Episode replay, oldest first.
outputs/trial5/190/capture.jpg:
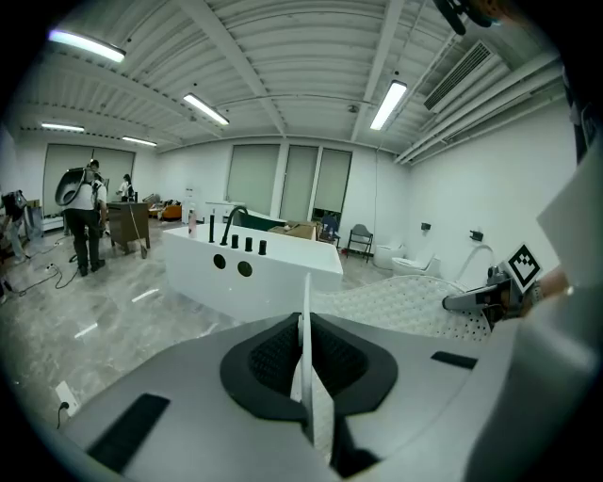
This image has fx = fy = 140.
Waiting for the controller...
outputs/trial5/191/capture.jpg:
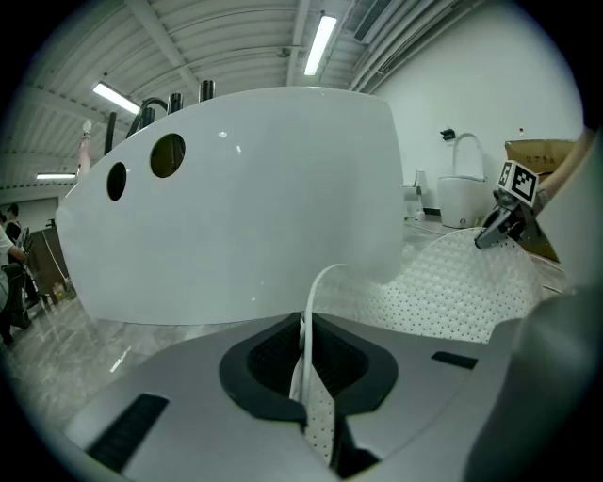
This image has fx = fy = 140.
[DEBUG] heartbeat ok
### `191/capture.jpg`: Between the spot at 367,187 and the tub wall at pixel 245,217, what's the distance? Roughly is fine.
I'd say 1 ft.

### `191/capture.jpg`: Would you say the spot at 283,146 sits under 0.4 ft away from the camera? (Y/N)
N

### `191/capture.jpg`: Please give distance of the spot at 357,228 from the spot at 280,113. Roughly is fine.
They're about 1 ft apart.

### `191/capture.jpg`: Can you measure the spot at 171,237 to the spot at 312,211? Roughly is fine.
roughly 1 ft

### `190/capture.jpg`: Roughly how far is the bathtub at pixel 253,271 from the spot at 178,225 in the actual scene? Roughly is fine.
I'd say 15 ft.

